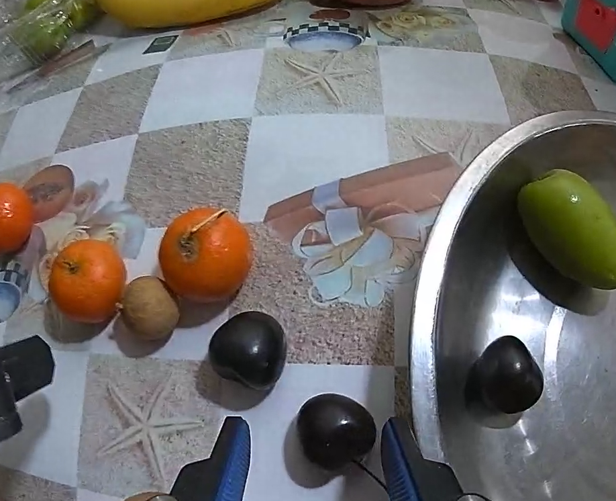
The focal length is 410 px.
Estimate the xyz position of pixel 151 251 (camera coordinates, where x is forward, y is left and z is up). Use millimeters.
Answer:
(183, 73, 1)

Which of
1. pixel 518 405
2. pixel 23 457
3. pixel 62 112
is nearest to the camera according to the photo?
pixel 518 405

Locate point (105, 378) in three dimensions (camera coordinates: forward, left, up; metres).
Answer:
(0.159, 0.090, -0.053)

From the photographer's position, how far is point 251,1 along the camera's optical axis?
248mm

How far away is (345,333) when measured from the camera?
15.6 centimetres

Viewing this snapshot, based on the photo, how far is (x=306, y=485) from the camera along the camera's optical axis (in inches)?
5.20

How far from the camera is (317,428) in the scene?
12.5 centimetres

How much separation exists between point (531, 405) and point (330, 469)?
7.5 cm

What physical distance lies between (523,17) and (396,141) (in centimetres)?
17.8

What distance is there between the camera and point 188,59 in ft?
0.79

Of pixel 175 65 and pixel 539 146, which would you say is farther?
pixel 175 65

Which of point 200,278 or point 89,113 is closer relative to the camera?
point 200,278

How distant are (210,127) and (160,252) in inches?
3.48

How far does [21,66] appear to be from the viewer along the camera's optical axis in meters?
0.30

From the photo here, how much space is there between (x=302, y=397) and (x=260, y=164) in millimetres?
109

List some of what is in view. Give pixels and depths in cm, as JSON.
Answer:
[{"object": "steel bowl", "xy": [425, 291], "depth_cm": 12.6}, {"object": "dark plum", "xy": [335, 430], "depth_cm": 12.3}]

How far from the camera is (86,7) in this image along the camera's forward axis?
28.3cm

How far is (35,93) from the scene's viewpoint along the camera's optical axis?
0.26m
